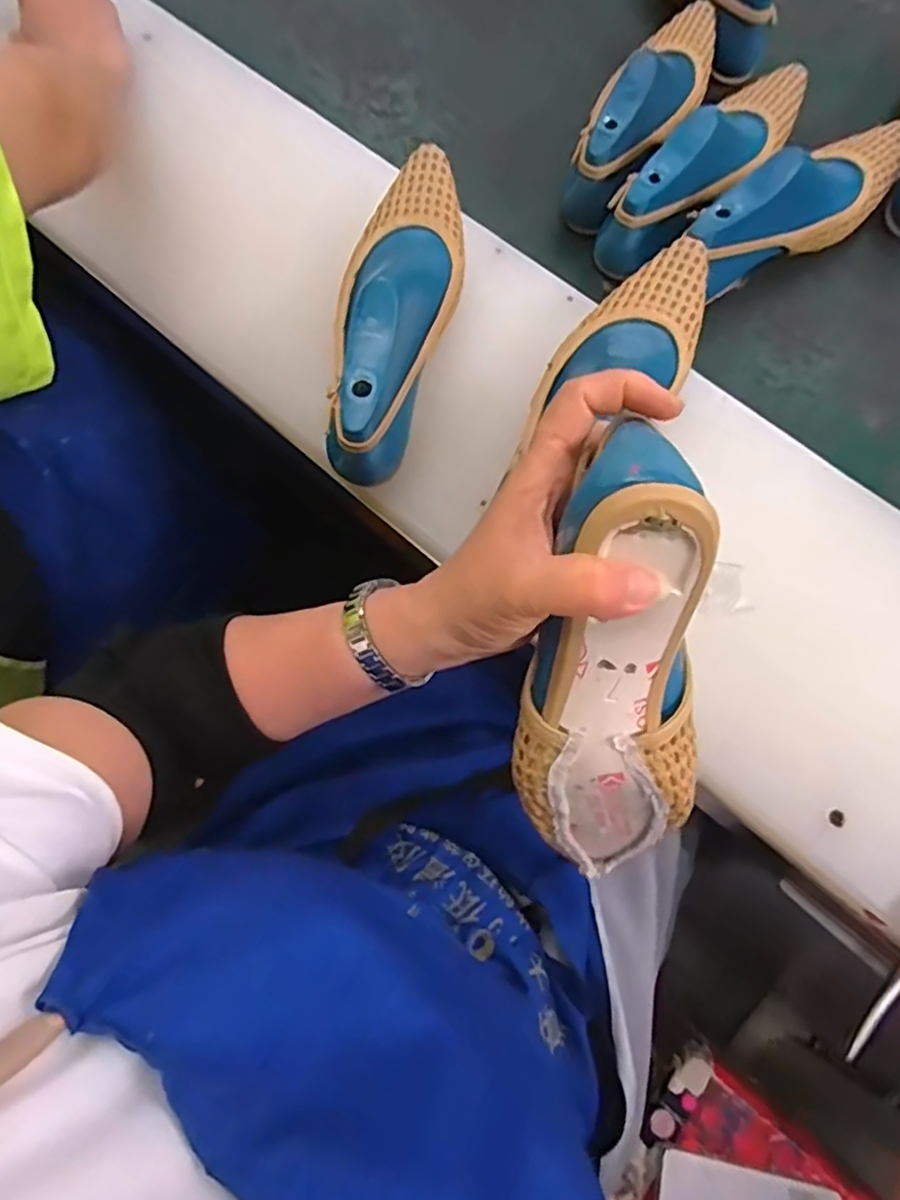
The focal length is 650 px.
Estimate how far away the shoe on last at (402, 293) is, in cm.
42.6
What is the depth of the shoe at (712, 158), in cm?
53.3
